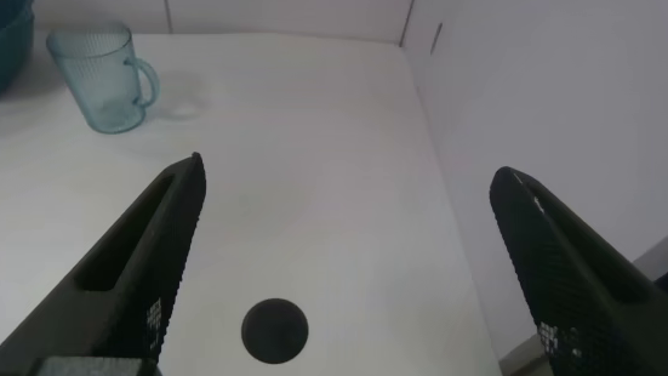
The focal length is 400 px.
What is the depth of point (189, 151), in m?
0.477
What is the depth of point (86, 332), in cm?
6.8
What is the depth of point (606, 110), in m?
0.261
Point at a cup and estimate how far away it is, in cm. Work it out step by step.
Location: (102, 68)
Opposite edges: (71, 91), (135, 57)
Span in pixels = sqrt((135 - 71)**2 + (91 - 57)**2) = 72 px
Real span ~ 7.6 cm
Depth = focal length * real span / span in pixels = 400 * 7.6 / 72 = 42.2 cm
